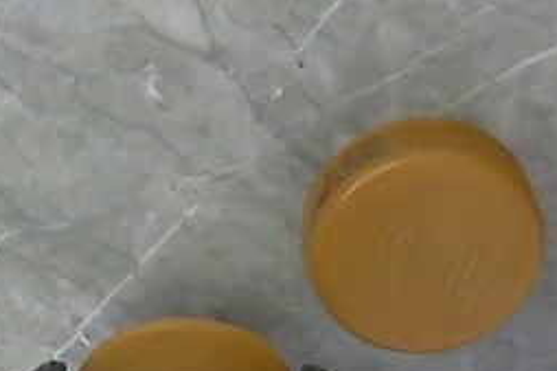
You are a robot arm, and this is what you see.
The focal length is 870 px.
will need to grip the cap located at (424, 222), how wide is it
3.8 cm
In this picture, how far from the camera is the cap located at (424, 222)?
14.1 cm
